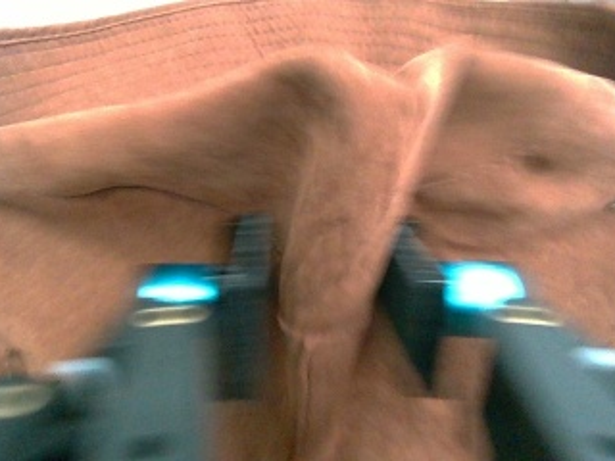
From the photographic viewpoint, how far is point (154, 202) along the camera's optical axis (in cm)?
12.1

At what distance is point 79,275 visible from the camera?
0.367ft

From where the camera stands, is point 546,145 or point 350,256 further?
point 546,145

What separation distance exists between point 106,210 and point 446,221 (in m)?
0.100

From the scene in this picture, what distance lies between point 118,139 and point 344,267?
6.6cm

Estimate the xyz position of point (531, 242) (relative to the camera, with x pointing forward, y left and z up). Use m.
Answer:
(0.122, -0.062, -0.004)

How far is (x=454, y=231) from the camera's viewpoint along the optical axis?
0.413ft

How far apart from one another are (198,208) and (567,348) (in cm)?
9.4

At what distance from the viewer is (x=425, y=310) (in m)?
0.080

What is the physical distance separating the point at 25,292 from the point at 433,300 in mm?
103

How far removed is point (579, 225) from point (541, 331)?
6.6 centimetres

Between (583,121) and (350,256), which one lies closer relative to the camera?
(350,256)

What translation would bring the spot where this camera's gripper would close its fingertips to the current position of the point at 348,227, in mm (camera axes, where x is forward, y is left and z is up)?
(-23, -9, 7)

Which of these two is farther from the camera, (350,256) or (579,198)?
(579,198)

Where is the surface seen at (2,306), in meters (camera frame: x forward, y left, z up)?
(0.104, 0.081, -0.020)

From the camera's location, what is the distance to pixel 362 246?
8.9cm

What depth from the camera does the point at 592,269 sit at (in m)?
0.118

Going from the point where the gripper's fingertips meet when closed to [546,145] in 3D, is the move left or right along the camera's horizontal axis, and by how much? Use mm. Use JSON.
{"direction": "right", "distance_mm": 64}

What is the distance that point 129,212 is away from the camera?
0.119 metres

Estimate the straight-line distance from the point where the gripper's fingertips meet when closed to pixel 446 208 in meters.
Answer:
0.044

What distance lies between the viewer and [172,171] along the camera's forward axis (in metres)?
0.112

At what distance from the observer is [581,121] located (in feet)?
0.365

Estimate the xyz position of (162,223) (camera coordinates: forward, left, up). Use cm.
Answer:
(12.0, 4.3, 0.2)

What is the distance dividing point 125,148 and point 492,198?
10.0 centimetres
